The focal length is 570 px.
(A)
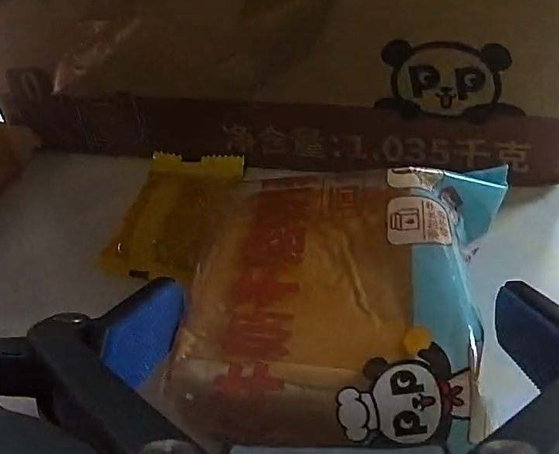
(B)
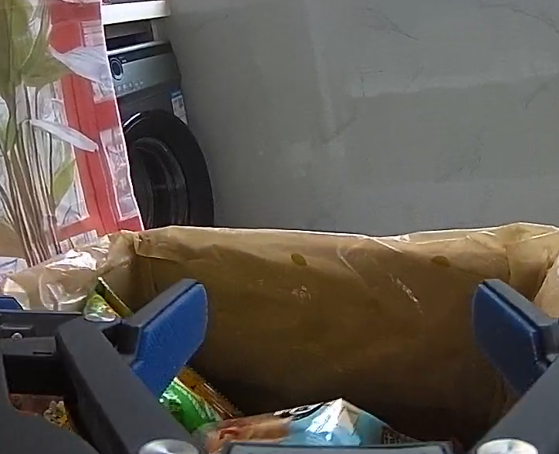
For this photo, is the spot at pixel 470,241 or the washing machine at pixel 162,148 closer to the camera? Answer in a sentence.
Between the washing machine at pixel 162,148 and the spot at pixel 470,241, the nearer to the camera turns out to be the spot at pixel 470,241.
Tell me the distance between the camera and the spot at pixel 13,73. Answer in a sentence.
The spot at pixel 13,73 has a depth from the camera of 68.0 centimetres.
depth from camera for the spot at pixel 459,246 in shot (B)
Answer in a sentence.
The distance between the lens and the spot at pixel 459,246 in shot (B) is 29.4 centimetres.
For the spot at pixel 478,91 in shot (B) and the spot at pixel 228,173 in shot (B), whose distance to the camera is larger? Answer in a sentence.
Seen from the camera, of the spot at pixel 478,91 in shot (B) and the spot at pixel 228,173 in shot (B) the further one is the spot at pixel 228,173 in shot (B).
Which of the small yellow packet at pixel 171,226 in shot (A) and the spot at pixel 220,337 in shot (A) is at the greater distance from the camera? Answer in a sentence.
Of the small yellow packet at pixel 171,226 in shot (A) and the spot at pixel 220,337 in shot (A), the more remote from the camera is the small yellow packet at pixel 171,226 in shot (A).
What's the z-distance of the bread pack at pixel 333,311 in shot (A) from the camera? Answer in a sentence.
Seen from the camera, the bread pack at pixel 333,311 in shot (A) lies at a depth of 12.1 centimetres.
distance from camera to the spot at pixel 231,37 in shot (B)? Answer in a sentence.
Along the camera's viewing axis, the spot at pixel 231,37 in shot (B) is 145.1 centimetres out.
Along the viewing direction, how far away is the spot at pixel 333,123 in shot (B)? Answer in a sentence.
The photo places the spot at pixel 333,123 in shot (B) at a depth of 144.7 centimetres.
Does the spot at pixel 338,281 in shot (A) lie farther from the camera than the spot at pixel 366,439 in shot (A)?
yes
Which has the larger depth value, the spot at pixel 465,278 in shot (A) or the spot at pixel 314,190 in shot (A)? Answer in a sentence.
Comparing how far the spot at pixel 465,278 in shot (A) and the spot at pixel 314,190 in shot (A) are from the camera, the farther is the spot at pixel 314,190 in shot (A).
